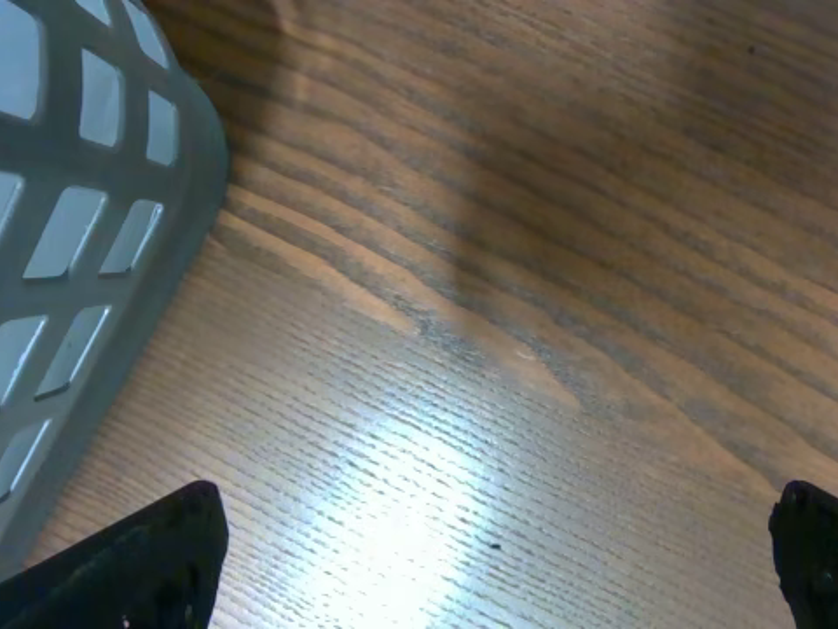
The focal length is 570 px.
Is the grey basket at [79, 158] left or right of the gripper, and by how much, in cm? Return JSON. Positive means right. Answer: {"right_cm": -8.8}
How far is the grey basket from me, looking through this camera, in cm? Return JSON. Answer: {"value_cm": 12.1}
